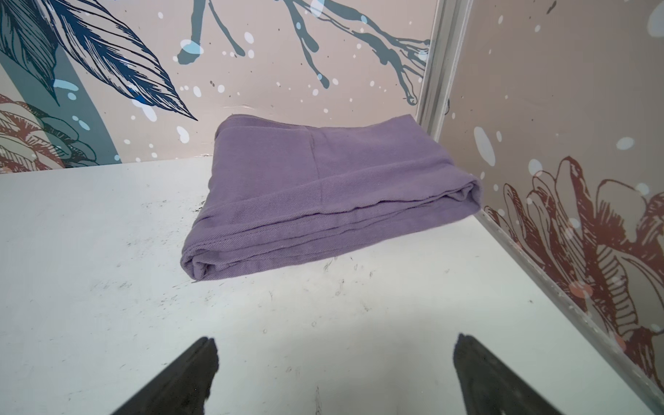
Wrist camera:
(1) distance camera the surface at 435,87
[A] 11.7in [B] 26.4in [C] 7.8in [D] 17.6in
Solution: [D]
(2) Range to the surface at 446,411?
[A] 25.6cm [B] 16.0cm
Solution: [B]
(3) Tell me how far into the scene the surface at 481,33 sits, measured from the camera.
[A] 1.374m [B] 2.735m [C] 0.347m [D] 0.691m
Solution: [C]
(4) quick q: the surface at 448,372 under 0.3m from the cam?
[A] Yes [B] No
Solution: [A]
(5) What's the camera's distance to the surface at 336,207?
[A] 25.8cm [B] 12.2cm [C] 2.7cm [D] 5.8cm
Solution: [A]
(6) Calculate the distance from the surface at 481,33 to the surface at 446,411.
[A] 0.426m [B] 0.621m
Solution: [A]
